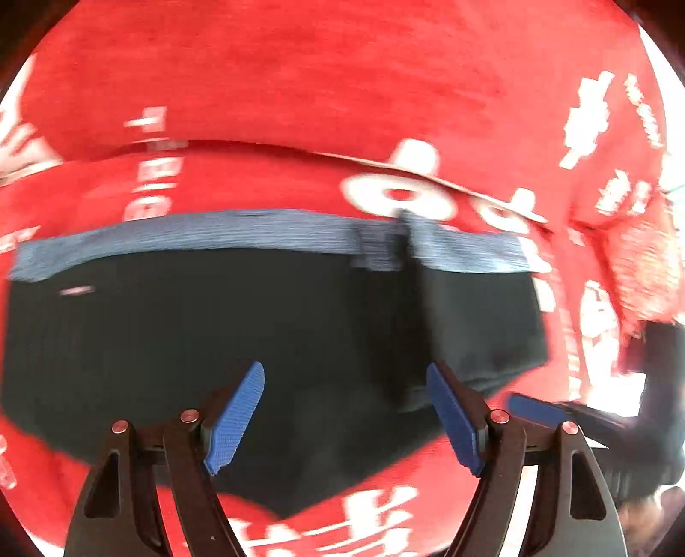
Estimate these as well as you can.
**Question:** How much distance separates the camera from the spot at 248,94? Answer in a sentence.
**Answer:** It's about 6.1 inches away.

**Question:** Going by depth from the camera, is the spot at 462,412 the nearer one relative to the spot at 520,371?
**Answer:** Yes.

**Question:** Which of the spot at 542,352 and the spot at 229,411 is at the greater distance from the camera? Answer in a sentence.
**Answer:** The spot at 542,352 sits farther back.

